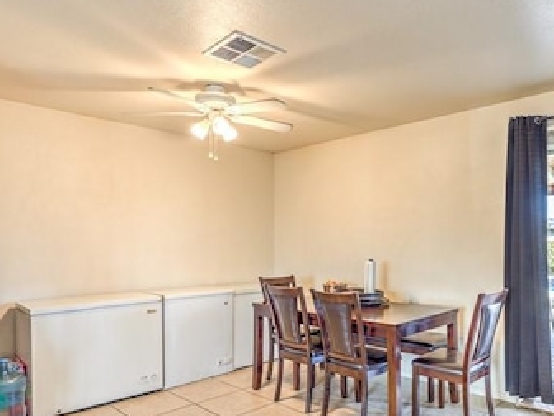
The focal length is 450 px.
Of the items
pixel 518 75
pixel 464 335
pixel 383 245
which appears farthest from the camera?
pixel 383 245

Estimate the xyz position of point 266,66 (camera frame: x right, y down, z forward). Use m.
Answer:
(-0.04, -0.89, 3.02)

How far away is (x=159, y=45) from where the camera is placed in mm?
2803

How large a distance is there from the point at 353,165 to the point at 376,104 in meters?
1.12

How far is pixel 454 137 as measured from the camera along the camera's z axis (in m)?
3.85

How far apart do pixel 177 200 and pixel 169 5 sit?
9.04 ft

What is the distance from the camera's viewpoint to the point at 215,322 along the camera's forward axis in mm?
4394

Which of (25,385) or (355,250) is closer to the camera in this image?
(25,385)

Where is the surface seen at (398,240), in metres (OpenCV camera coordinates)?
(1.19, 0.32, 4.24)

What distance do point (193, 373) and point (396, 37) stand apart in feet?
10.9

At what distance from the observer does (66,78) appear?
3.42m

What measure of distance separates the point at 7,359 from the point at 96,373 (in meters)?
0.65

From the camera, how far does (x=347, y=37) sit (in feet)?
8.43

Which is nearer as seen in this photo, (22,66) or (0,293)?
(22,66)

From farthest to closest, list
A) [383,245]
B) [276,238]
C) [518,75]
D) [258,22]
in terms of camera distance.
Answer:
1. [276,238]
2. [383,245]
3. [518,75]
4. [258,22]

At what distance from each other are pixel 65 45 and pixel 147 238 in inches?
85.9

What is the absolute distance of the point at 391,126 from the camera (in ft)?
14.3

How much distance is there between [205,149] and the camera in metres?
5.13

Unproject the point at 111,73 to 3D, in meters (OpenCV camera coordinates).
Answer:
(-1.06, -0.87, 3.29)

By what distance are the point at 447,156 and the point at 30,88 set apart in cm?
331

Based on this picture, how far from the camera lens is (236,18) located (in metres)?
2.45

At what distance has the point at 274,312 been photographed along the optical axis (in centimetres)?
363

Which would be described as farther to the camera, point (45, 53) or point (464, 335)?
point (464, 335)
